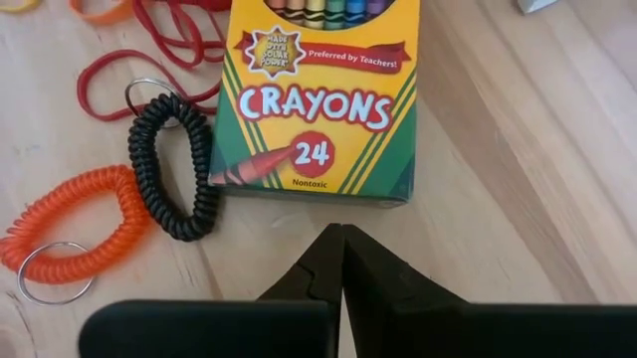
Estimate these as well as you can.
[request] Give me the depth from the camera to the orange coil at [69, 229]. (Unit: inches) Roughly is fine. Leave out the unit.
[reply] 5
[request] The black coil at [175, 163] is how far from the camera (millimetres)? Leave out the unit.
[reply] 143
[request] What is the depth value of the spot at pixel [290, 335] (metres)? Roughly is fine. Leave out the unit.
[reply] 0.03
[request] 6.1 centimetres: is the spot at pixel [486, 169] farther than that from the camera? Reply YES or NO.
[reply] YES.
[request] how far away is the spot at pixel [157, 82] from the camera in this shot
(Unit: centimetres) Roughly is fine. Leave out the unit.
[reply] 15
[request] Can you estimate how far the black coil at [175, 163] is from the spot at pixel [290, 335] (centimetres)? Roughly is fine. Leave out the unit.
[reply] 13
